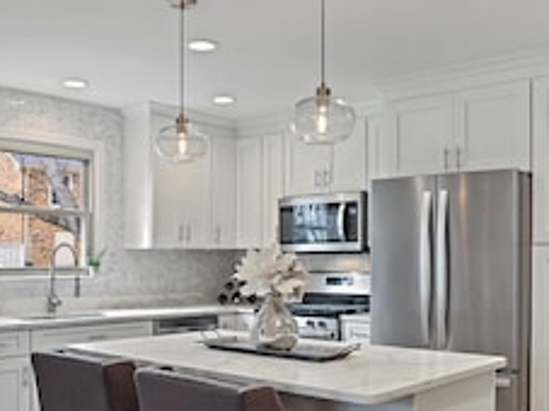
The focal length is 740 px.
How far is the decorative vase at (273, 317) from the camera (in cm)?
306.8
